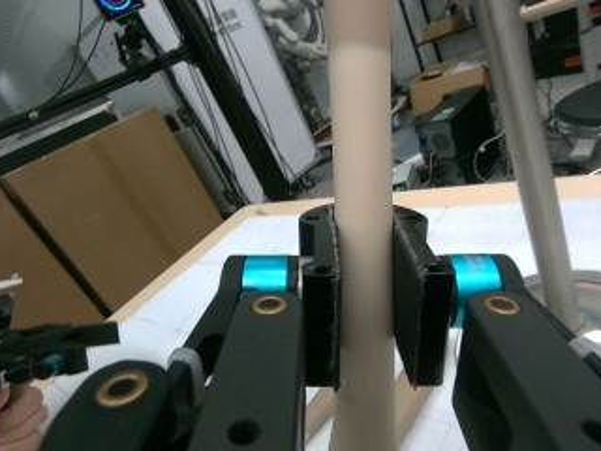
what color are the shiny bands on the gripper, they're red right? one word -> Blue
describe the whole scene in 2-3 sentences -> A black gripper is closed around a pale vertical rod above a white table with a wooden edge, and a grey metal pole leans on the right. Big cardboard pieces and a black frame stand on the left, with part of a hand at the lower left edge. The background is a messy workspace with boxes, cables and a dark stool.
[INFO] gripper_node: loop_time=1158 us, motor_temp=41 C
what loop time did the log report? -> The loop time was 1158 us.
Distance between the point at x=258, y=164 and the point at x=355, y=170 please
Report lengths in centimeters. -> 152.5 centimeters
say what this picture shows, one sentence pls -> A black two-jaw gripper with blue metallic parts is holding an upright beige rod over a white-topped table in a cluttered lab.
